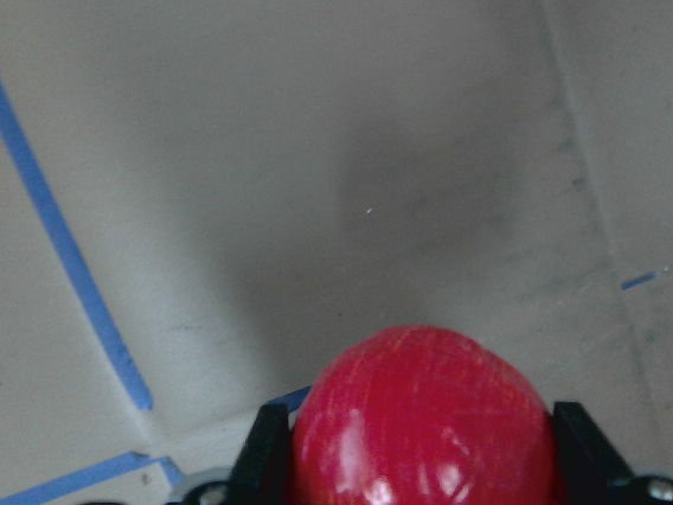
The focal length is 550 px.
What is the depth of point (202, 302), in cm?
26.4
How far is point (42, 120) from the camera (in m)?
0.24
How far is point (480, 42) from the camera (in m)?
0.25
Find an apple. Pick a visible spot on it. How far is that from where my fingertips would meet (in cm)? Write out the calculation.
Where the fingertips would meet: at (424, 419), depth ≈ 16.0 cm
Apple: at (417, 416), depth ≈ 12.7 cm
Ahead = object depth - fingertip depth = 12.7 - 16.0 = -3.3 cm
Right of the fingertips ≈ -0.4 cm
Down from the fingertips ≈ -1.3 cm
Total distance = sqrt(ahead^2 + right^2 + down^2) = sqrt((-3.3)^2 + (-0.4)^2 + (-1.3)^2) = 3.6 cm
